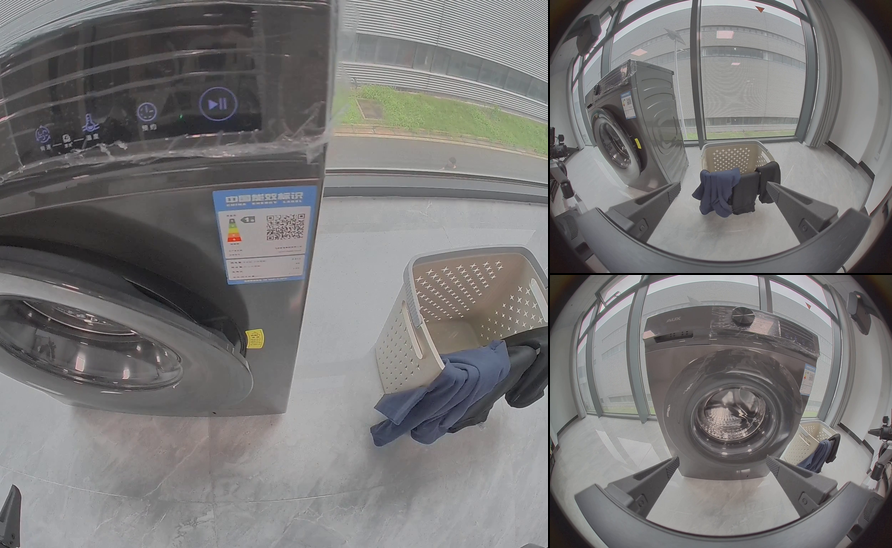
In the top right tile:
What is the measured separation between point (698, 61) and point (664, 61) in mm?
410

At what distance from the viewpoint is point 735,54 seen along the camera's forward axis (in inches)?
30.97

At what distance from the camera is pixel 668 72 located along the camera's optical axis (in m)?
0.480

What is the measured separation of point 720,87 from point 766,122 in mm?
733

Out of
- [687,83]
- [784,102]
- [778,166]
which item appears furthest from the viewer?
[784,102]

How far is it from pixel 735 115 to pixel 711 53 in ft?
2.467

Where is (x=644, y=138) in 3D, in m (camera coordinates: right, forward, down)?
(-0.331, 0.329, 0.011)

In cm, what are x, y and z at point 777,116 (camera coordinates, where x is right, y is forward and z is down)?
(75.8, 113.3, -27.4)

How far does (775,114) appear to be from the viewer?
3.683 feet

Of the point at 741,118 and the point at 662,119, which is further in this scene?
the point at 741,118

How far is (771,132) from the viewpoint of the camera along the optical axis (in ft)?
4.072

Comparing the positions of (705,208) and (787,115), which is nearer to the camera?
(705,208)

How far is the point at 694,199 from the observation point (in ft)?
1.859

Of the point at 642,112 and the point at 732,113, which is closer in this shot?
the point at 642,112

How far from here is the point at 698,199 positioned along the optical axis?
0.411 meters

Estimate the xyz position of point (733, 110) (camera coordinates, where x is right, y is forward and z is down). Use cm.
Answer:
(14.9, 108.1, -31.2)

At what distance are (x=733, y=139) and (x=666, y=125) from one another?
88.1 centimetres

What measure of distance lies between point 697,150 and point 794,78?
1574mm

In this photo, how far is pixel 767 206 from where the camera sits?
19.10 inches

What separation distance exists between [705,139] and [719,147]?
24.16 inches

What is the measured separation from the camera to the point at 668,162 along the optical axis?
50.6cm

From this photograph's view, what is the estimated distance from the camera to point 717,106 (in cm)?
105.0

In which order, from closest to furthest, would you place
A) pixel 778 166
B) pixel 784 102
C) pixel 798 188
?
pixel 778 166 < pixel 798 188 < pixel 784 102
